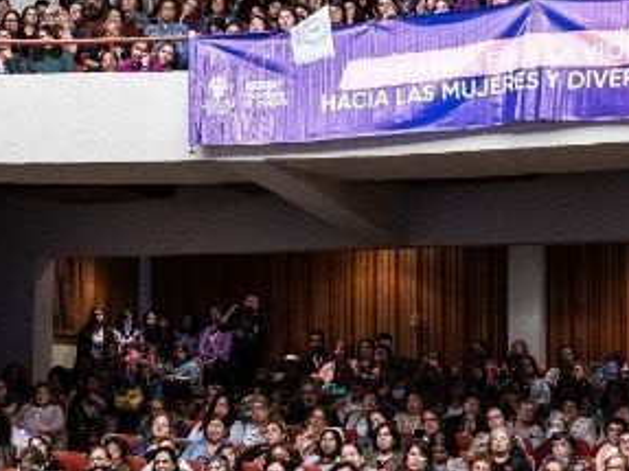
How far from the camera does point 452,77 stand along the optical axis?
25.5 feet

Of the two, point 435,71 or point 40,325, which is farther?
point 40,325

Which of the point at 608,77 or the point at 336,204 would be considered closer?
the point at 608,77

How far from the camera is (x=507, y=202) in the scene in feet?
33.2

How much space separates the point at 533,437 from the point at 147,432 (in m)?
2.37

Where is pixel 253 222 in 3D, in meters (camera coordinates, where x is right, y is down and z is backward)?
(-0.48, -0.10, -10.78)

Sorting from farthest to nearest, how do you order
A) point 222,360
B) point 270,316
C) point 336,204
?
point 270,316 > point 222,360 > point 336,204

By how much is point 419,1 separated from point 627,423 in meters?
3.01

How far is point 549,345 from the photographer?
12140 millimetres

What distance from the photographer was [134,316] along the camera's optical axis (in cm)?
1273

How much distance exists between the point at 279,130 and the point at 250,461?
6.77ft

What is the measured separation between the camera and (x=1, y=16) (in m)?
9.53

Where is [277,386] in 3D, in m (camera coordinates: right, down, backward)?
(-0.27, 1.07, -9.73)

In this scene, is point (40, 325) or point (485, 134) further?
point (40, 325)

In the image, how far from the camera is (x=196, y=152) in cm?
857

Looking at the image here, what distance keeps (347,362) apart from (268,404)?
1.26 m

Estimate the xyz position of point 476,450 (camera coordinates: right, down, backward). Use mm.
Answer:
(844, 1126, -7285)

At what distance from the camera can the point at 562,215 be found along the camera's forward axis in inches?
391

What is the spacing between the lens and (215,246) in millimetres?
10937

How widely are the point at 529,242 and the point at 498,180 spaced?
19.8 inches

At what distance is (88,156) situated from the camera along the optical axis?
28.8 ft

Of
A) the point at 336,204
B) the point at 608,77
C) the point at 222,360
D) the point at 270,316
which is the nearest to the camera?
the point at 608,77

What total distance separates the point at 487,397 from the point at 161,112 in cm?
278
